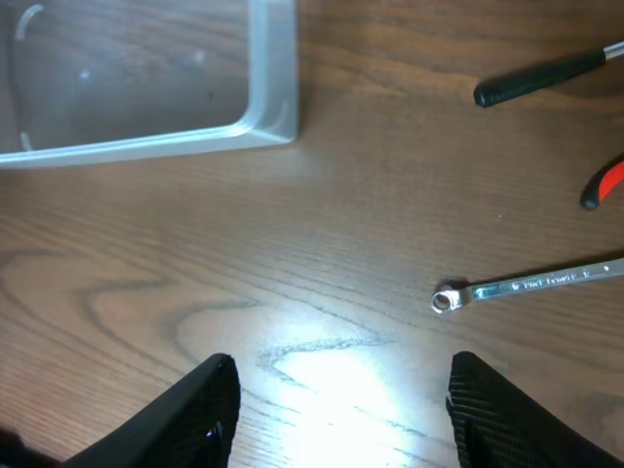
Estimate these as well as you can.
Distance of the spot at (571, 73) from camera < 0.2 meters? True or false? false
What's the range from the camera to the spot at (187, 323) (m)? 0.371 meters
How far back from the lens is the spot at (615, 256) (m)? 0.266 meters
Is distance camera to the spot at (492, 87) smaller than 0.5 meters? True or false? true
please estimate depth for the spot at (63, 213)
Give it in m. 0.411 meters
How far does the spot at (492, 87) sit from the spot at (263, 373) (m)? 0.279 meters
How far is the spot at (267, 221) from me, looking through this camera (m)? 0.344 meters
